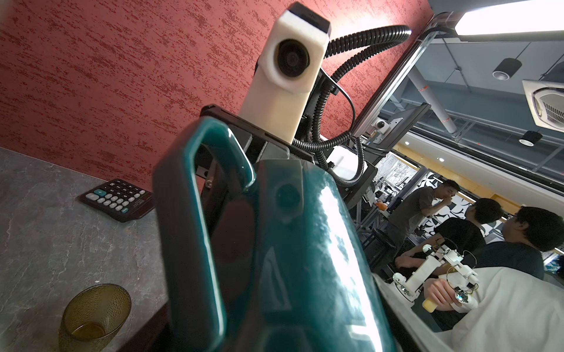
Is the black calculator narrower than 20 cm or not?
Yes.
Which is it in the photo: is the black calculator up or down from the amber tumbler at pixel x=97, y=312?
Up.
From where the camera sits, is the amber tumbler closer or farther than the black calculator?
Closer.
